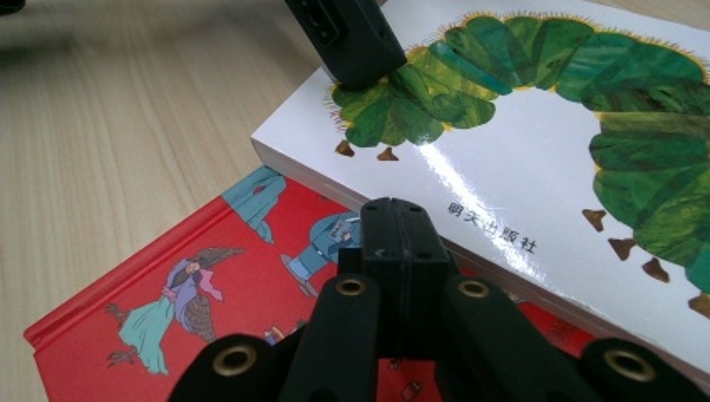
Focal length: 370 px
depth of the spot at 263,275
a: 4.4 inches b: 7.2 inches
a: 4.4 inches
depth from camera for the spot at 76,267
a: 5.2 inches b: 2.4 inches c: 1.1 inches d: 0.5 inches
a: 5.2 inches
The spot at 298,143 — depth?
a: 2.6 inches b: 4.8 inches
b: 4.8 inches
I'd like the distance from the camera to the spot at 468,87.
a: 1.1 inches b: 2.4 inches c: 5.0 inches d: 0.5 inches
c: 5.0 inches
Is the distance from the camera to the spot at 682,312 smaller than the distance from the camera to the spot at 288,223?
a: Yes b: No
a: Yes
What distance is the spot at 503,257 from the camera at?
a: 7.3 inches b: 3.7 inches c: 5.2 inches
b: 3.7 inches
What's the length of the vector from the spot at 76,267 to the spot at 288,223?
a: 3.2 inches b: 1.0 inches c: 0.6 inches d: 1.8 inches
a: 3.2 inches
